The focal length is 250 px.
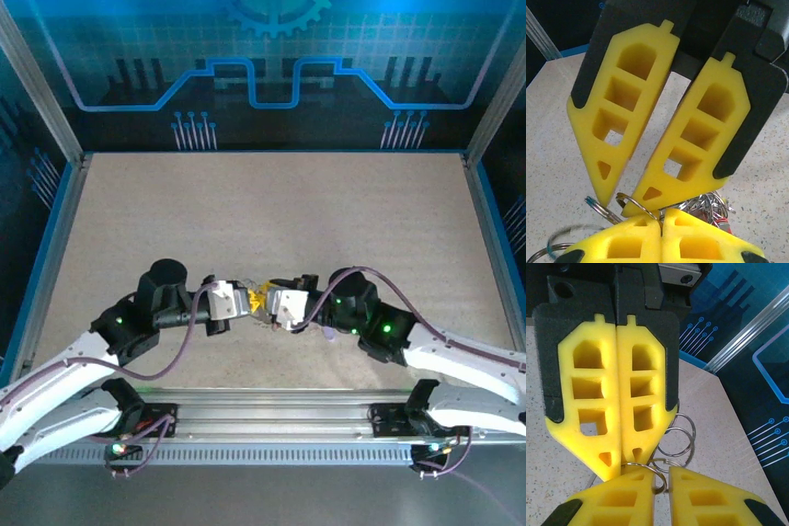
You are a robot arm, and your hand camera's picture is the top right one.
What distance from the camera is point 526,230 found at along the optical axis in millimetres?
395

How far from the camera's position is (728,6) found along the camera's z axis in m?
0.08

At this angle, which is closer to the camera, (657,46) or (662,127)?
(657,46)

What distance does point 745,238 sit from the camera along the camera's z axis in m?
0.28

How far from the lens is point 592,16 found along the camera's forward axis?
29.14 inches

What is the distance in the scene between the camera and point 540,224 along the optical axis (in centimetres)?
39.4

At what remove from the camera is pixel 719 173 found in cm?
8.2

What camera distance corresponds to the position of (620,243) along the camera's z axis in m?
0.07

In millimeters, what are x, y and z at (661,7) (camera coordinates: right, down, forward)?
(1, -39, 79)

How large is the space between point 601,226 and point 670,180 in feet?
1.00

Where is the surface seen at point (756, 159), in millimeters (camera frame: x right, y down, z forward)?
(134, 38, 337)

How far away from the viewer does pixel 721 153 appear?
0.268 ft

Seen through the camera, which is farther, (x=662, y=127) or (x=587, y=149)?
(x=662, y=127)

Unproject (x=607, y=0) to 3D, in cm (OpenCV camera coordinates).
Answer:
(-1.6, -4.1, 7.8)

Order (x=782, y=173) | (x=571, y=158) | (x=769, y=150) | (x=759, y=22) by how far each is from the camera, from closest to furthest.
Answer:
1. (x=759, y=22)
2. (x=782, y=173)
3. (x=769, y=150)
4. (x=571, y=158)

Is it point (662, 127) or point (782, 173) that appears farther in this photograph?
point (662, 127)

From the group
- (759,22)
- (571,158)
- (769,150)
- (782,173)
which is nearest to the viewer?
(759,22)

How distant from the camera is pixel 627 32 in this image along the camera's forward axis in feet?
0.26

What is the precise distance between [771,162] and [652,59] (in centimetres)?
29.5

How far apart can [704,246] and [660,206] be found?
0.81 inches

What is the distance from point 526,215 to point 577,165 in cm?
11.3

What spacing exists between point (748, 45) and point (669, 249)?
6.3cm

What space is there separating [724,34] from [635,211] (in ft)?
0.21
